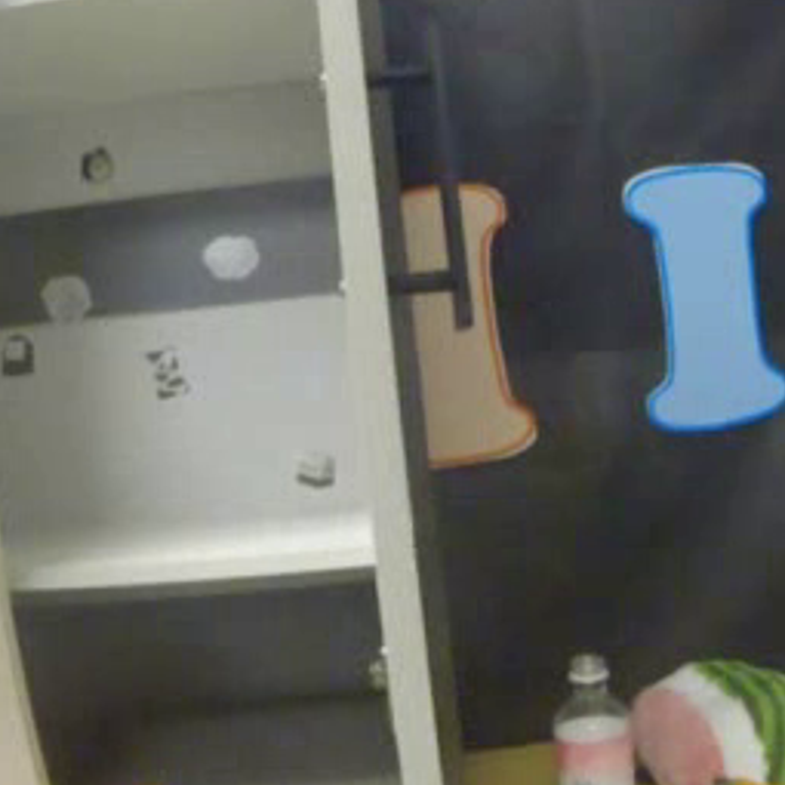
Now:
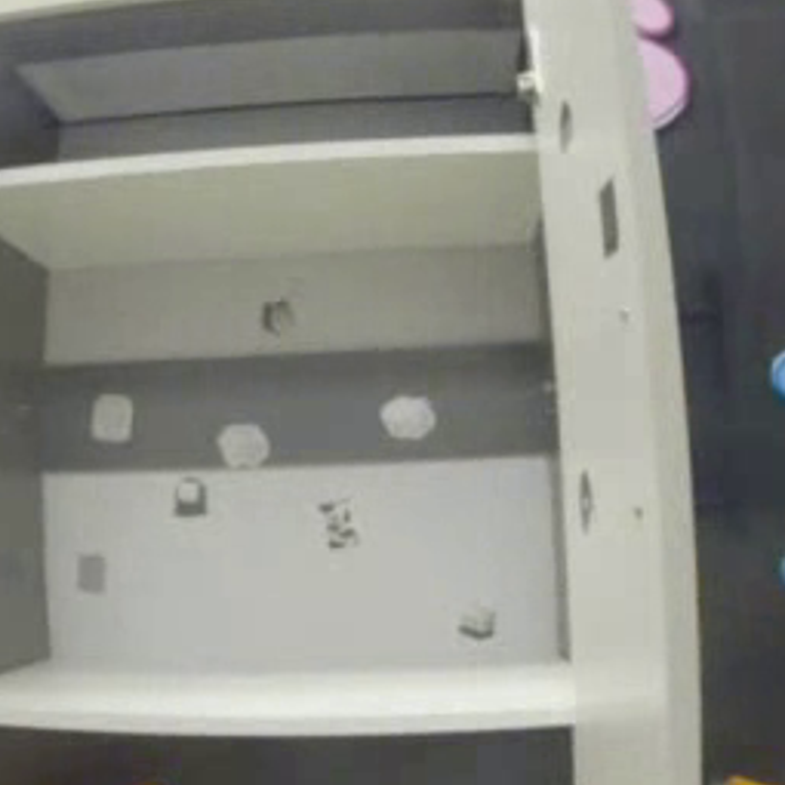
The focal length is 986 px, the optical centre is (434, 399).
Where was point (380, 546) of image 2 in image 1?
[209, 393]
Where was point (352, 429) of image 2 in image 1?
[176, 274]
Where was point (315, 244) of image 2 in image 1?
[123, 91]
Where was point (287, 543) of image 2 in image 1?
[116, 395]
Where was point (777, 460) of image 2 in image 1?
[633, 289]
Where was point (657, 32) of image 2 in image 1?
out of view
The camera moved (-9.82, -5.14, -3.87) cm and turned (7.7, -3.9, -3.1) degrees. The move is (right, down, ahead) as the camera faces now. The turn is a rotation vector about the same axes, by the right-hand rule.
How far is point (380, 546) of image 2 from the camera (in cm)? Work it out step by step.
Same point in image 1: (209, 393)
Lens distortion: too large to triangulate
Depth ~ 93.7 cm
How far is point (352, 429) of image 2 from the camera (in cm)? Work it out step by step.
Same point in image 1: (176, 274)
Lens distortion: too large to triangulate
Depth ~ 95.1 cm
